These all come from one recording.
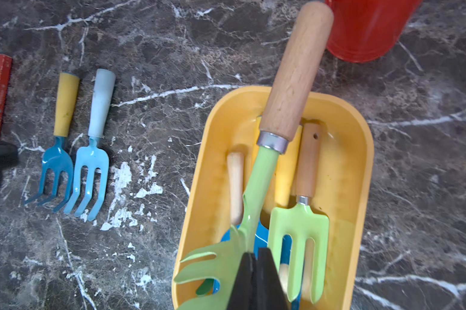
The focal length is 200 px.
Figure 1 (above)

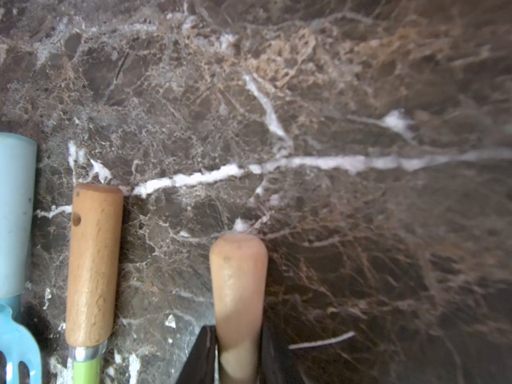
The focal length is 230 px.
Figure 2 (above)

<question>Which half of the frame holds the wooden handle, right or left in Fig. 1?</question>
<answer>right</answer>
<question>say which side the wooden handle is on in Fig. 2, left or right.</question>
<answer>left</answer>
